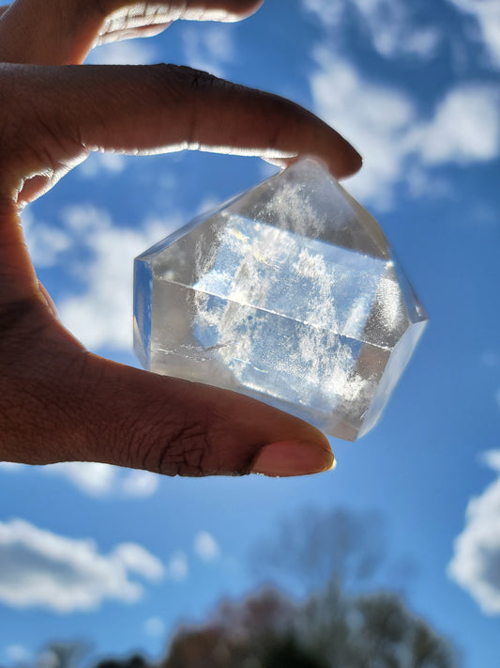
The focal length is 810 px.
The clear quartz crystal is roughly 6.6 centimetres across.
